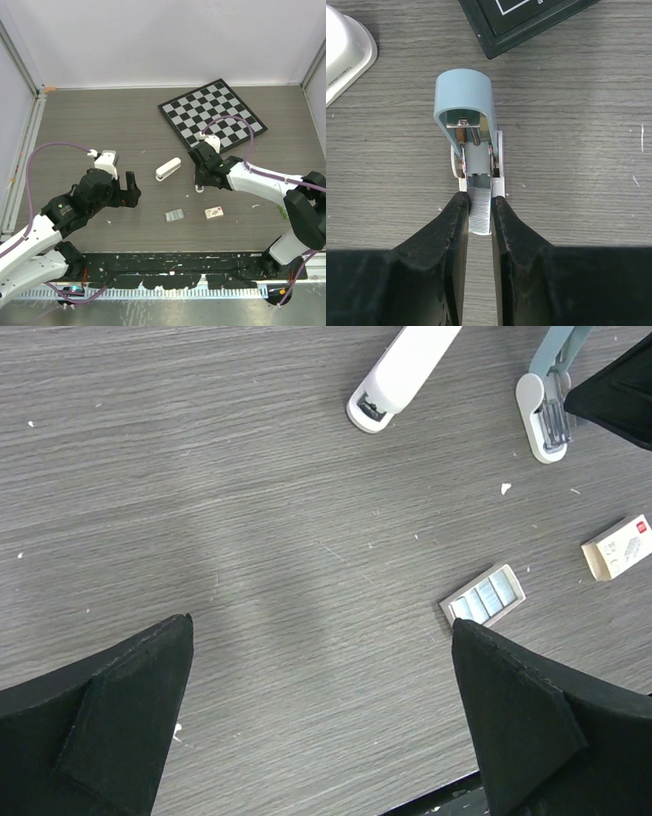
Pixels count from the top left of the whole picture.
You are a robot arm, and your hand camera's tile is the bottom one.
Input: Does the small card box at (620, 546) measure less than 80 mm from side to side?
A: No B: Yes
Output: B
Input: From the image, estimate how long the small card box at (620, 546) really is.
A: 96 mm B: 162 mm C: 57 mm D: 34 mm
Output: C
